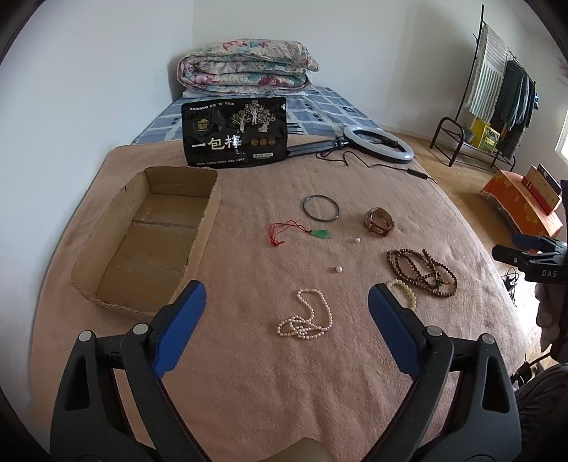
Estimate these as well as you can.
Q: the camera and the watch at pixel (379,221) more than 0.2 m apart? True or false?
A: True
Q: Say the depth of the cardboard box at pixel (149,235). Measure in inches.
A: About 12.4 in
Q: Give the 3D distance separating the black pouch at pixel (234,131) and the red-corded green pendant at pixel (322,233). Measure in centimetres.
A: About 29.1 cm
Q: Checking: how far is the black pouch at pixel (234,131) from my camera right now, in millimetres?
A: About 444 mm
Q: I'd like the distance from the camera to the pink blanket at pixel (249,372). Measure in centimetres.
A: About 20.5 cm
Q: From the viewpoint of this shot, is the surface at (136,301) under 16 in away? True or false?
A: True
